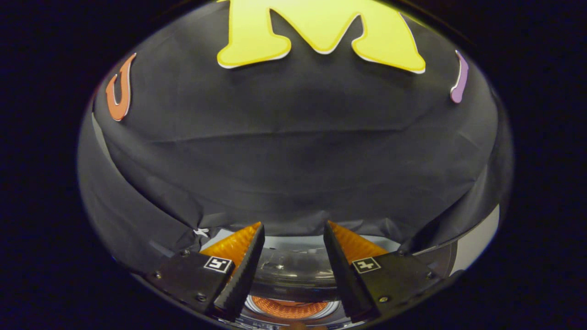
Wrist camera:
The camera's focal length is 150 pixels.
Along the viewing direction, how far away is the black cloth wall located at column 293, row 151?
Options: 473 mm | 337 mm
337 mm
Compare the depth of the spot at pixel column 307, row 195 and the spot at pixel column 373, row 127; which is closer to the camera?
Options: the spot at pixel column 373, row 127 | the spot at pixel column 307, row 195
the spot at pixel column 373, row 127
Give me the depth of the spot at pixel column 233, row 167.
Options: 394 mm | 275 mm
394 mm
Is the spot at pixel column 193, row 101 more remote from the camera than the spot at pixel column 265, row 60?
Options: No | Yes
Yes
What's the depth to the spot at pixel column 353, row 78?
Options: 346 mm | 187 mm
187 mm
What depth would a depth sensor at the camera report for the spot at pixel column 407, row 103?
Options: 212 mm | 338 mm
212 mm
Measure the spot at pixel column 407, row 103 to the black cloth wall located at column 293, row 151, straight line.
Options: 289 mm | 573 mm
289 mm
